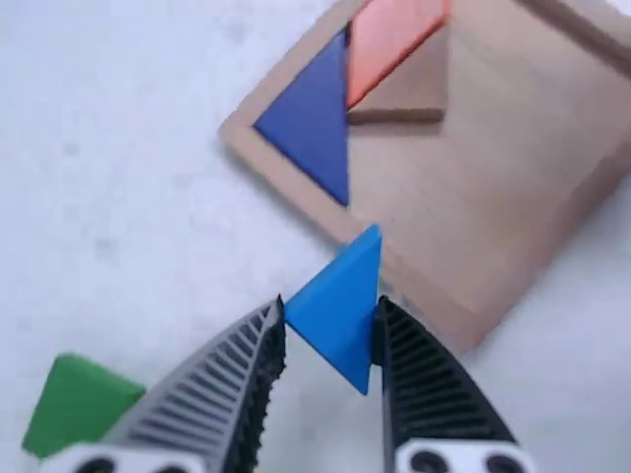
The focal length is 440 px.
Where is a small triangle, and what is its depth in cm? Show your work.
Position in the image: (340, 297)
Opposite edges: (288, 300), (374, 310)
Apparent span = sqrt((374 - 288)**2 + (310 - 300)**2) = 87 px
Real span ~ 2.4 cm
Depth = focal length * real span / apparent span = 440 * 2.4 / 87 = 12.1 cm
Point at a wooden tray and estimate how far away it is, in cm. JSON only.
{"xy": [493, 168], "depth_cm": 15.5}
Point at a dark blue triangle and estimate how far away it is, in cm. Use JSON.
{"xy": [315, 122], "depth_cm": 16.2}
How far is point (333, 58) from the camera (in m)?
0.164
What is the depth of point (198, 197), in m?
0.172
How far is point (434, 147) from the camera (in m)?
0.159
